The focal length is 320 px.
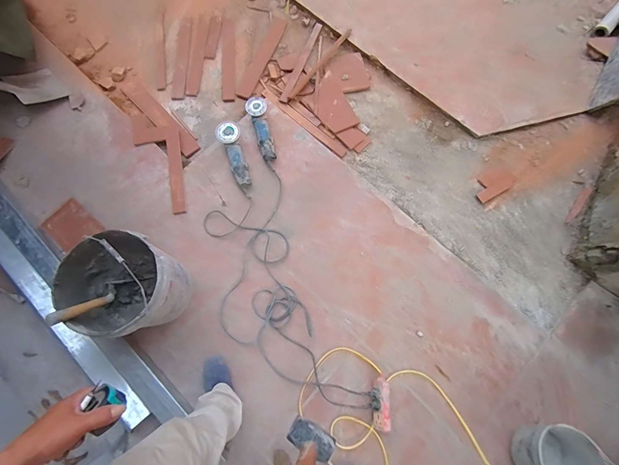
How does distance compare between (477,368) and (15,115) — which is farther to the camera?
(15,115)

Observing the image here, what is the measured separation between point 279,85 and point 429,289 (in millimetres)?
1184

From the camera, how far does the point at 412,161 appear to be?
1474mm

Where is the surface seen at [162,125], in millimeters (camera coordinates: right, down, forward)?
(-672, -486, 1453)

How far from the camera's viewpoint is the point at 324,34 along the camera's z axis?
5.542 ft

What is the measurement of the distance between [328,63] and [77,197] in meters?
1.325

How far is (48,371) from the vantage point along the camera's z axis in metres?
1.237

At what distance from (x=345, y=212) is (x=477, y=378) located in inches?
31.46

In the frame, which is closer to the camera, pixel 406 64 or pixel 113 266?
pixel 113 266

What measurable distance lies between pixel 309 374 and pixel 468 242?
33.25 inches

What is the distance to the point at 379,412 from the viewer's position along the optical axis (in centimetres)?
109.1

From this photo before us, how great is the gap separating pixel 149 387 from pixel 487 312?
4.179ft

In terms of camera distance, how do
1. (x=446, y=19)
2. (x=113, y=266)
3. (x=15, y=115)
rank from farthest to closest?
(x=446, y=19) > (x=15, y=115) > (x=113, y=266)

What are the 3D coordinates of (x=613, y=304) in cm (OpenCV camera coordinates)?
(121.0, 28.7, 127.2)

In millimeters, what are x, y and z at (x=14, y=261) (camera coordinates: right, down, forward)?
(-1132, 109, 1222)

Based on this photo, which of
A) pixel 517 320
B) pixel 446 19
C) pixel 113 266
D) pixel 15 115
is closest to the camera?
pixel 113 266

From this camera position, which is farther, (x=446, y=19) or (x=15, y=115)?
(x=446, y=19)

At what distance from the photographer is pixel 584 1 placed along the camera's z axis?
70.99 inches

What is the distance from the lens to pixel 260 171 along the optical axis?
4.490 ft

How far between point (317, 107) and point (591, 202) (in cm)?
128.5

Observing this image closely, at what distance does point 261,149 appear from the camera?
137.8cm

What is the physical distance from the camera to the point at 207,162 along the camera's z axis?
1392 mm

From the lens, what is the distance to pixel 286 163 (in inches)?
54.80
